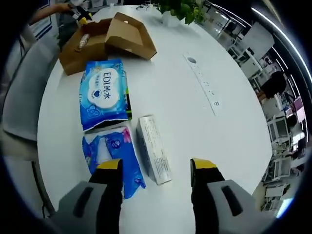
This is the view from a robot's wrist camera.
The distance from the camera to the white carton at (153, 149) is 6.1 in.
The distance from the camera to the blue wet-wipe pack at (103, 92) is 7.9 in.
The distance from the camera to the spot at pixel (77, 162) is 6.3 in.
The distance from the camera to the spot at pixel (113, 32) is 9.2 in.
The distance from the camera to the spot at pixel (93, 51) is 8.0 in.
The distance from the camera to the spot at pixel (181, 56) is 14.6 in.
